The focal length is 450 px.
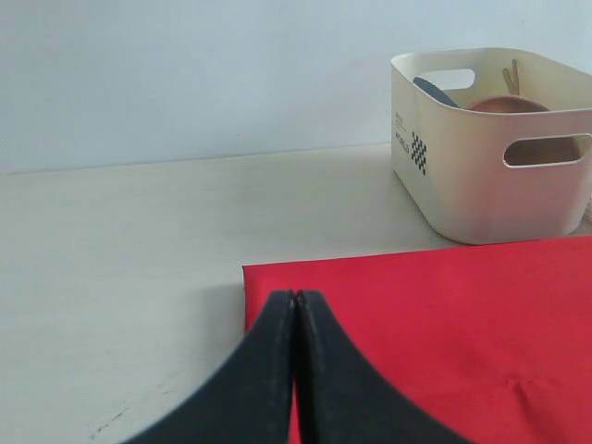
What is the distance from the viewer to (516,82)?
0.60m

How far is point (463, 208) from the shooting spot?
1.431ft

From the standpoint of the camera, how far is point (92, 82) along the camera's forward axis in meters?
0.61

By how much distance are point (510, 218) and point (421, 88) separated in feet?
0.52

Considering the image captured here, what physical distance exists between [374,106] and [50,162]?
1.560 feet

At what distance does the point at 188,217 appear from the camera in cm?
53.3

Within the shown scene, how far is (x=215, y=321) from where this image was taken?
1.262 ft

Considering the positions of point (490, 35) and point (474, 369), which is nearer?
point (474, 369)

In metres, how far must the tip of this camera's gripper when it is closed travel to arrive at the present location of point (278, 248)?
0.35

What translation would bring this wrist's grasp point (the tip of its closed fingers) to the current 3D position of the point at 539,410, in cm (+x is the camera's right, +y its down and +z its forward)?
(15.4, 10.1, 17.2)

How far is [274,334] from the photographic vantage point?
9.1 centimetres

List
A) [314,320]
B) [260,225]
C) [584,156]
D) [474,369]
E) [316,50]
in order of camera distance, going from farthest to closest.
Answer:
[316,50], [260,225], [584,156], [474,369], [314,320]

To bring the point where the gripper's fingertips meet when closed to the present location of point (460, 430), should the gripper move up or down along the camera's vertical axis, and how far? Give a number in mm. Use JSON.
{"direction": "down", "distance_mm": 109}

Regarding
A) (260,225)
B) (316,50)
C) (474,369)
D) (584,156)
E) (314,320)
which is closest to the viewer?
(314,320)

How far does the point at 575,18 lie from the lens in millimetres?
647

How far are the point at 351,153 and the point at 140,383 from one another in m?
0.44

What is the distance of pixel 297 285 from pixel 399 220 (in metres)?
0.16

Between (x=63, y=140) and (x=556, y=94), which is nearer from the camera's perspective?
(x=556, y=94)

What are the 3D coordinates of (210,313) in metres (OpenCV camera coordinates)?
(-0.072, 0.096, 0.394)

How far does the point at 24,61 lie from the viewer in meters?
0.58

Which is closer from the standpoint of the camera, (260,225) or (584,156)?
(584,156)

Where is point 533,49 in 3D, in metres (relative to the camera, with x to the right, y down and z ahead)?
(0.344, -0.219, 0.663)

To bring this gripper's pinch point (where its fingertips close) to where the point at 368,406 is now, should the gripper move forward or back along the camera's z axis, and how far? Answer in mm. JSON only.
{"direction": "back", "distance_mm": 52}

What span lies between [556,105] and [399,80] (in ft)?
0.58

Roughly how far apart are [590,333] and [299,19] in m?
0.47

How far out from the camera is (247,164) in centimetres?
65.6

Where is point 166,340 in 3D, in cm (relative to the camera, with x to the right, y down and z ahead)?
(-10.3, 11.2, 36.9)
